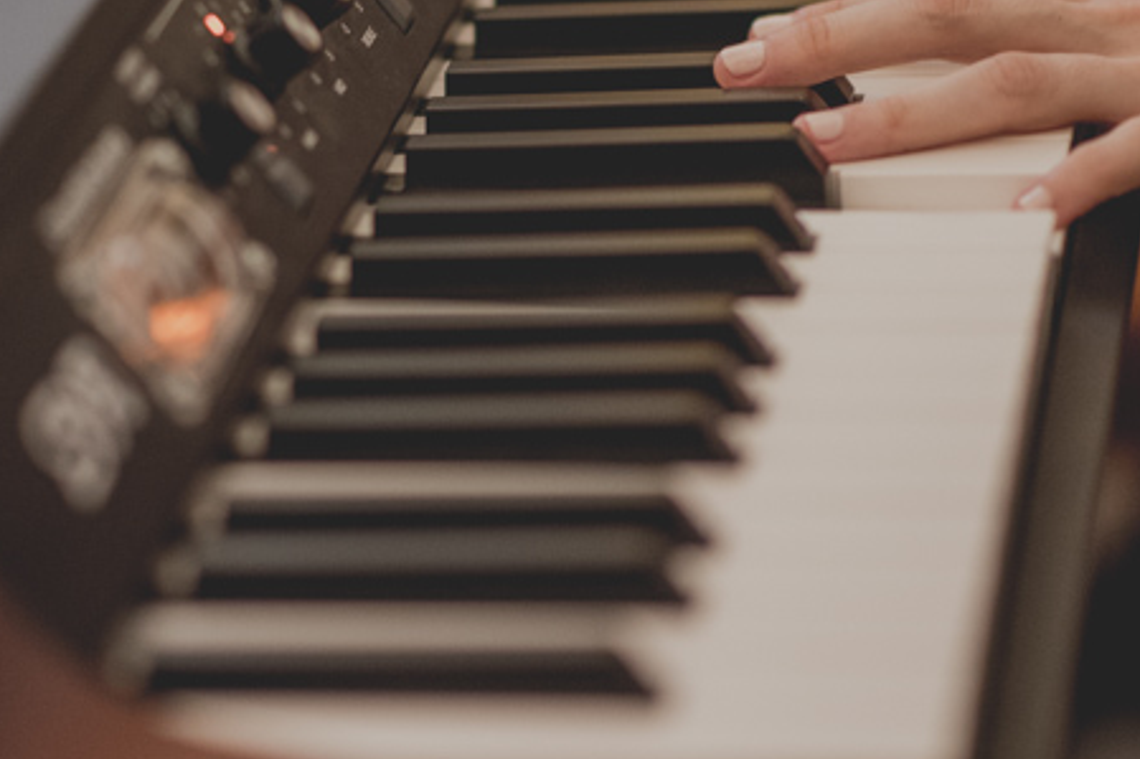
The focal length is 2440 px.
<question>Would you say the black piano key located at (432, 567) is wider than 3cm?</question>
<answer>nope</answer>
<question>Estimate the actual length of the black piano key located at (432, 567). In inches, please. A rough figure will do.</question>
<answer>around 3in</answer>
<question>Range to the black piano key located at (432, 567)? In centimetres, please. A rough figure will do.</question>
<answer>around 41cm</answer>
